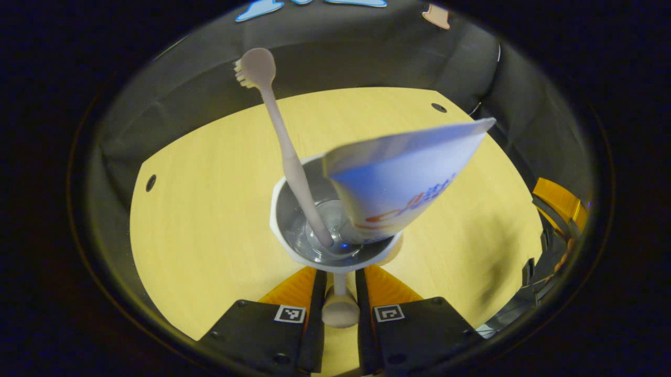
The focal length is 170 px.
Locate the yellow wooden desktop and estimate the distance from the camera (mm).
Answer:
[209,210], 261 mm

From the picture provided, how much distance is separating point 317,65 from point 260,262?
21.17 inches

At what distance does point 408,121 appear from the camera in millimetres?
390

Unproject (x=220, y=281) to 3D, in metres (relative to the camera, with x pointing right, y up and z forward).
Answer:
(-0.204, -0.184, 0.198)

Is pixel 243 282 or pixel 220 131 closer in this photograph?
pixel 243 282

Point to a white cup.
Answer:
[274,219]

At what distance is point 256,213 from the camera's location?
26.5cm

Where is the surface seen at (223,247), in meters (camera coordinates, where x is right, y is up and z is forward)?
(-0.201, -0.117, 0.230)

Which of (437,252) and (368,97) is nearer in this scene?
(437,252)

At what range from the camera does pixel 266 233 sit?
24.7cm

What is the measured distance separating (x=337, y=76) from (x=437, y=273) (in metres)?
0.599

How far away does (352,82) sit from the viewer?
418 millimetres

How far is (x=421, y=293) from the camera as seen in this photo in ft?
0.662

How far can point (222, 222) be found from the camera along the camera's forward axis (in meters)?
0.252

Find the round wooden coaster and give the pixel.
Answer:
[394,252]

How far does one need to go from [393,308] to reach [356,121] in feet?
1.368

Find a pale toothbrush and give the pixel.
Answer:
(285,152)

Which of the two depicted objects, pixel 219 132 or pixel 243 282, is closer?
pixel 243 282

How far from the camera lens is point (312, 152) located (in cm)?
33.1

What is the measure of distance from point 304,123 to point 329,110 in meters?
0.088

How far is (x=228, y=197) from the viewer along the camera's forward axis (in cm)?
27.7
